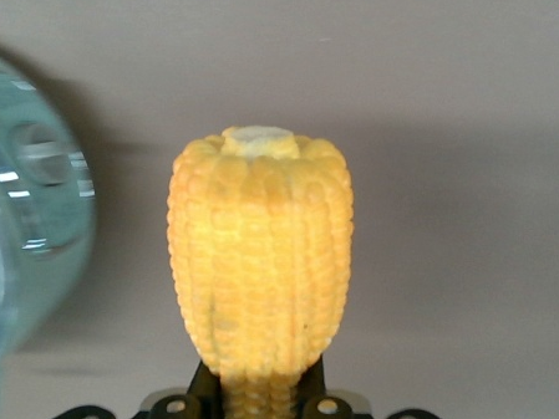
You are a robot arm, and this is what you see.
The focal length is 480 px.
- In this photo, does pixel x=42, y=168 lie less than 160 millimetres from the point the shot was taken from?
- no
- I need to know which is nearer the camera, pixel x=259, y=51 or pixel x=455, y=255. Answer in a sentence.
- Between pixel x=259, y=51 and pixel x=455, y=255, the one closer to the camera is pixel x=259, y=51.
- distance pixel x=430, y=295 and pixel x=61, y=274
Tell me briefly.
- Straight-line distance, pixel x=430, y=295 to pixel x=61, y=274: 297 millimetres.
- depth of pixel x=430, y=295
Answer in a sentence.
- Along the camera's viewing axis, pixel x=430, y=295 is 423 millimetres out.
